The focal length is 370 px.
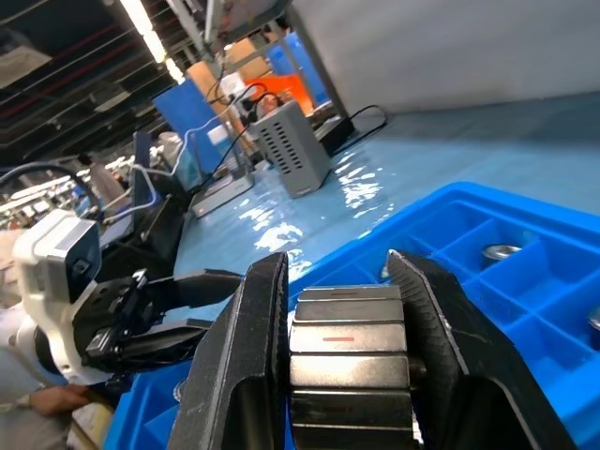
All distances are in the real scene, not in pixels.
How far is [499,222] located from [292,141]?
47.5 cm

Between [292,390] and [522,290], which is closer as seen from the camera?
[292,390]

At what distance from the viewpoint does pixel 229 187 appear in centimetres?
111.6

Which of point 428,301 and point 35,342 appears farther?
point 35,342

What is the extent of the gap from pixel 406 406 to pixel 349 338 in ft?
0.051

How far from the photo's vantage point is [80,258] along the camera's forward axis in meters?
0.212

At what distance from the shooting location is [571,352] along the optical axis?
0.623ft

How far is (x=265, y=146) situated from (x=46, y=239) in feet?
1.834

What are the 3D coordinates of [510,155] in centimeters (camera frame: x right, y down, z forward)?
(27.3, -9.1, 46.7)

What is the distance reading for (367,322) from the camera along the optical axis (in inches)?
2.99

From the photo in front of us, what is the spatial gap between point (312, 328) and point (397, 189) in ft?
1.665

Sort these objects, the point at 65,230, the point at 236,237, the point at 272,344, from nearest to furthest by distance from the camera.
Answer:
the point at 272,344, the point at 65,230, the point at 236,237

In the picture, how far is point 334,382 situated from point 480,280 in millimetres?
206

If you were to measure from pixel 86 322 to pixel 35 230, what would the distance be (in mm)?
61

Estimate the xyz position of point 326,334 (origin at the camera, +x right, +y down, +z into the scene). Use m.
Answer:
(0.006, 0.022, 0.076)

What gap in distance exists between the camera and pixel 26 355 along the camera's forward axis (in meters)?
0.239

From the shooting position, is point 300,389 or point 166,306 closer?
point 300,389

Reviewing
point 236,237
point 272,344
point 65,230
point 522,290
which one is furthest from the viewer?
point 236,237

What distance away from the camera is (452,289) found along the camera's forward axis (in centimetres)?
7.5

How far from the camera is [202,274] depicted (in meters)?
0.261

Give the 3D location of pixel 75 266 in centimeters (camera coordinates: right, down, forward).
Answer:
(-12.5, 2.2, 20.9)

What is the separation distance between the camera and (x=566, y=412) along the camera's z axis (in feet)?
0.467

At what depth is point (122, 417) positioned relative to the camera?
28.7cm
